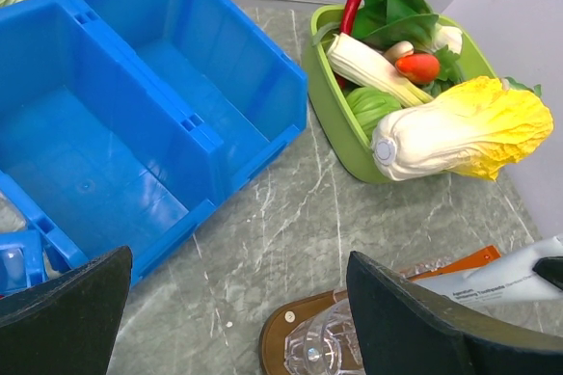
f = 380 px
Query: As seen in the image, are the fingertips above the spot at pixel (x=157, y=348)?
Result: yes
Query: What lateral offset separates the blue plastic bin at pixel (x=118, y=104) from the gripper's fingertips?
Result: 0.132 metres left
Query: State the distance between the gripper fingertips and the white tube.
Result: 0.231 metres
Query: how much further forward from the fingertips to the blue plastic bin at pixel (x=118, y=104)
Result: 0.239 metres
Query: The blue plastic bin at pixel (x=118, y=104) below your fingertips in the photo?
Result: no
